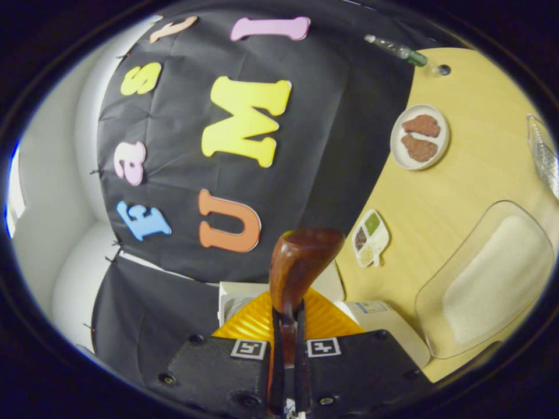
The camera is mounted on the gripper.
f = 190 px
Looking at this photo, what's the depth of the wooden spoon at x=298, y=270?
8.1 centimetres
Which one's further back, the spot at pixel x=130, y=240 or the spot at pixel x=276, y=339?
the spot at pixel x=130, y=240
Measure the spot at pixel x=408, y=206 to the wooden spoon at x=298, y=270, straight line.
45.8 centimetres
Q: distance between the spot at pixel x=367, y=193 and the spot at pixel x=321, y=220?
22.4 centimetres
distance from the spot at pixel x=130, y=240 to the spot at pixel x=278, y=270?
113.0 centimetres
